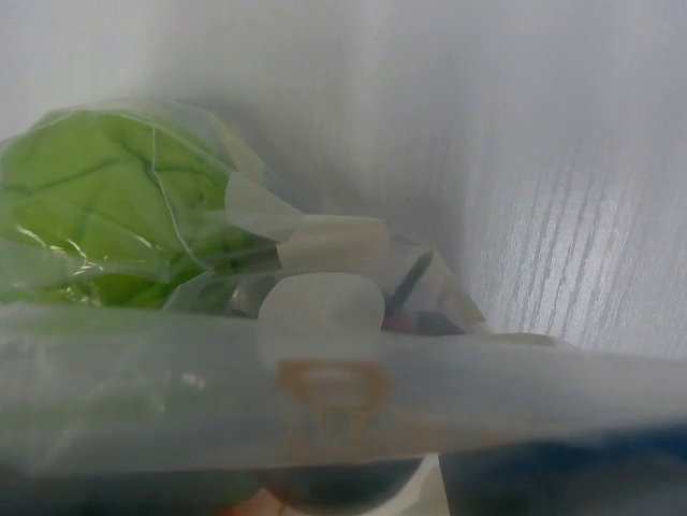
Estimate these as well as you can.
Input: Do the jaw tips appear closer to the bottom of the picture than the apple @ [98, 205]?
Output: Yes.
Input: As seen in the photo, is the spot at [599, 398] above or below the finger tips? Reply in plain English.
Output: The spot at [599, 398] appears below the finger tips in the photo.
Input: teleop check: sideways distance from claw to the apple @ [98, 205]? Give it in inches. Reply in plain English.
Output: The lateral offset of the apple @ [98, 205] from the gripper fingertips is 2.4 inches left.
